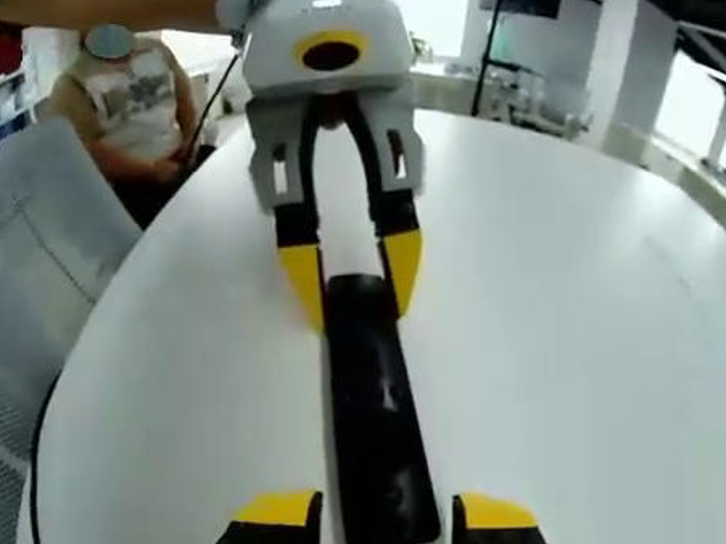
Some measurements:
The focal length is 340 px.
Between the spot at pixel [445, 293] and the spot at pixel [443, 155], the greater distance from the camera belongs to the spot at pixel [443, 155].
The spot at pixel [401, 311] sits 7 inches from the camera.
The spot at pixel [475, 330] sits 8 inches from the camera.
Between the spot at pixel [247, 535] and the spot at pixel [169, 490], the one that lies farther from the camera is the spot at pixel [169, 490].
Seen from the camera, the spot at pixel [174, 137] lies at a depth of 33 inches.
